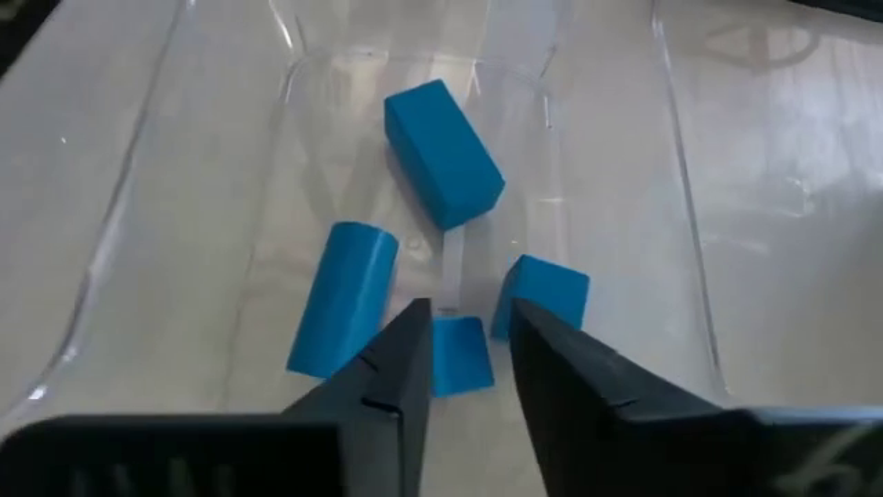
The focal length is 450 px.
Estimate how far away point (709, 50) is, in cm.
26.4
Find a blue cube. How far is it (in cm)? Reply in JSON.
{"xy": [548, 293], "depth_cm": 16.5}
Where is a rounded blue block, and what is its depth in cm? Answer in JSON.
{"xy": [342, 298], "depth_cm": 15.4}
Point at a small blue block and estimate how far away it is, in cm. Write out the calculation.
Pixel: (460, 354)
Edges: (463, 318), (463, 392)
Apparent size = 392 - 318 = 74 px
Actual size ≈ 2.6 cm
Distance = focal length · actual size / apparent size = 450 · 2.6 / 74 = 15.8 cm
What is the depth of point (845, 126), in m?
0.253
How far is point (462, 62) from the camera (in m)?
0.242
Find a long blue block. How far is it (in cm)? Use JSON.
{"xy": [442, 149], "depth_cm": 18.2}
